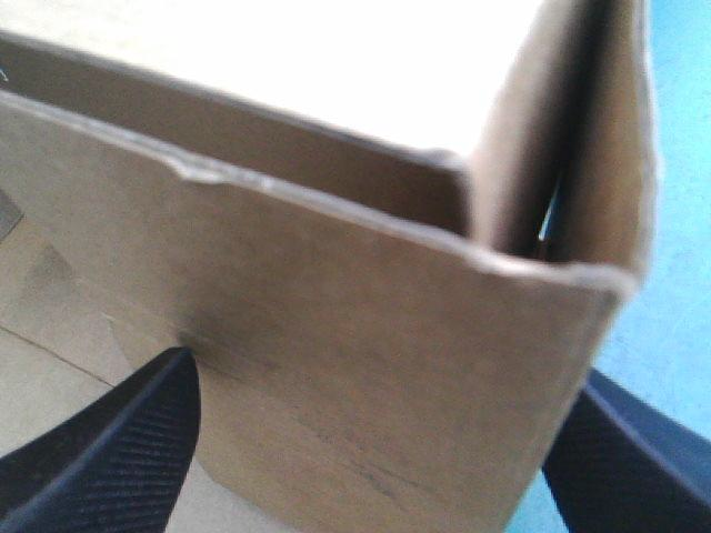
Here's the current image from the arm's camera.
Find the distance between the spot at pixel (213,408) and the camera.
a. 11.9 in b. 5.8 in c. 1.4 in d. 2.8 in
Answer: b
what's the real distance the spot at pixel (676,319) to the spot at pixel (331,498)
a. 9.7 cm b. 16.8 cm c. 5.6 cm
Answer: b
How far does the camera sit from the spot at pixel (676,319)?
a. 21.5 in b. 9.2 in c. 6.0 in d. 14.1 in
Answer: b
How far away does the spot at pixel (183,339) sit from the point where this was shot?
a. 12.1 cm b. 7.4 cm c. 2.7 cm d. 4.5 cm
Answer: a
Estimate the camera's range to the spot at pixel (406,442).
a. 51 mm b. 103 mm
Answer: b
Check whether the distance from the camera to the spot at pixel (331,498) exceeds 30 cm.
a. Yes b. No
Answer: b
